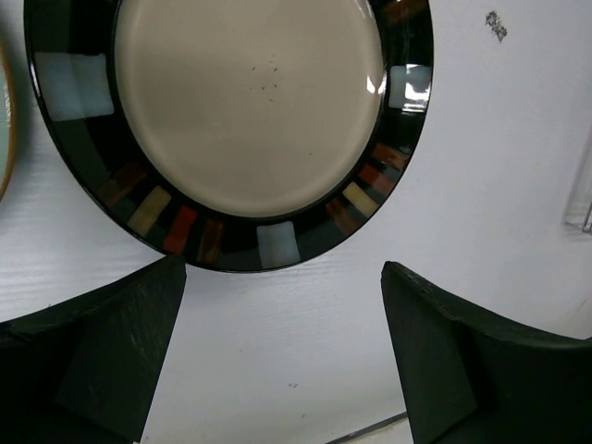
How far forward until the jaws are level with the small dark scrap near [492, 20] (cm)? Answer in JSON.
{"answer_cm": 22.6}
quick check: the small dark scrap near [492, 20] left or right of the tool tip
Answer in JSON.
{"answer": "right"}
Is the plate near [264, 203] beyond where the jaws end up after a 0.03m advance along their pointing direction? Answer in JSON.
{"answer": true}
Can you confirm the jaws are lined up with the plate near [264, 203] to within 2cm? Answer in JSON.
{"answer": false}
